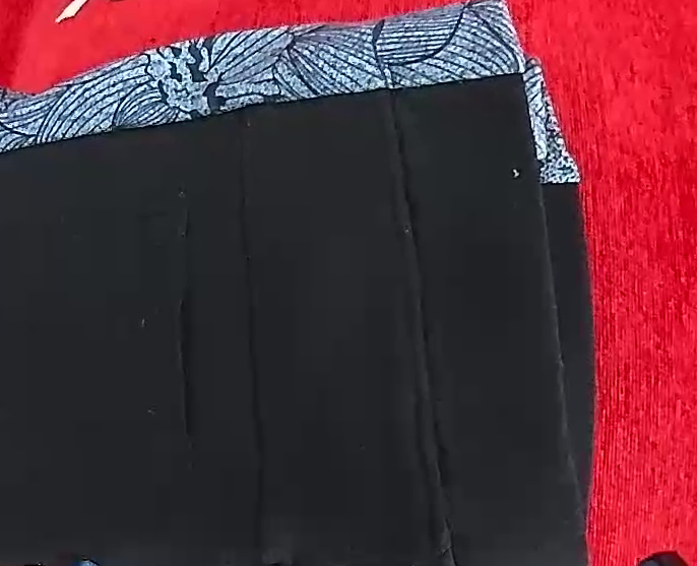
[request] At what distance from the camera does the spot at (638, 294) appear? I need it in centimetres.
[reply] 26.0 cm.
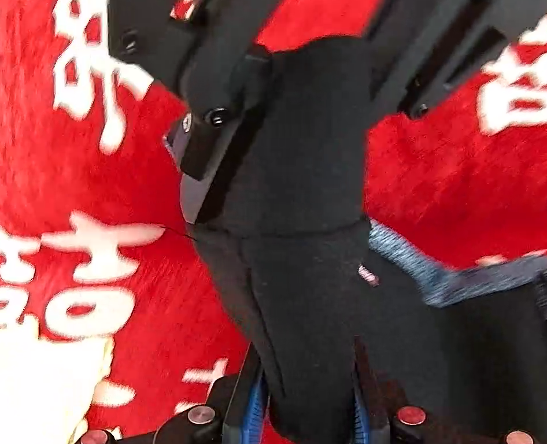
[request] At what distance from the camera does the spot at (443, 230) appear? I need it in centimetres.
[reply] 29.1 cm.
